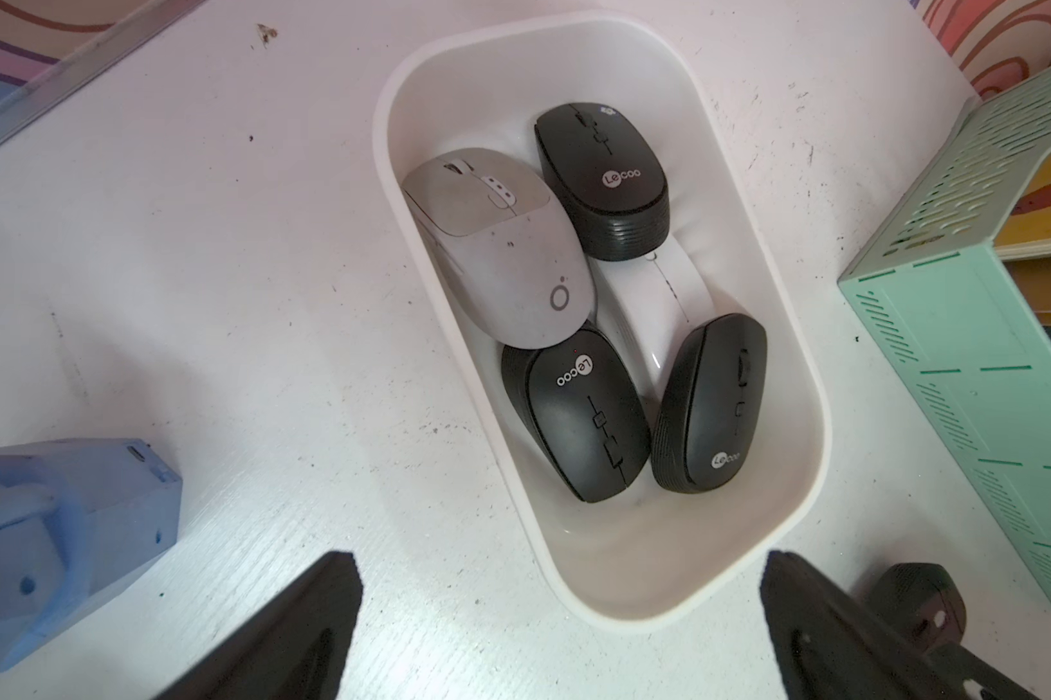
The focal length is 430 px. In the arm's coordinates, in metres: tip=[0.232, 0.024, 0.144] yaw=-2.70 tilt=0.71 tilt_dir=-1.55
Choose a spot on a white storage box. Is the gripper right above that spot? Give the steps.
White storage box: pixel (635, 555)
Where the gripper would land: (472, 483)
Gap right in the picture ≈ 0.082 m
Gap up in the picture ≈ -0.035 m
Picture right, in the arm's axes = (cos(yaw), sin(yaw)) = (cos(-2.70), sin(-2.70)) = (-0.904, -0.427)
Picture up, in the arm's axes = (-sin(yaw), cos(yaw)) = (0.427, -0.904)
Move = gap right · picture right + gap up · picture up = 0.082 · (-0.904, -0.427) + (-0.035) · (0.427, -0.904) = (-0.089, -0.003) m
New position = tip + move = (0.232, 0.024) + (-0.089, -0.003) = (0.143, 0.021) m
Distance to move = √((-0.089)² + (-0.003)²) = 0.089 m
Lined up (within 0.02 m)? 0.089 ≥ 0.02, so no
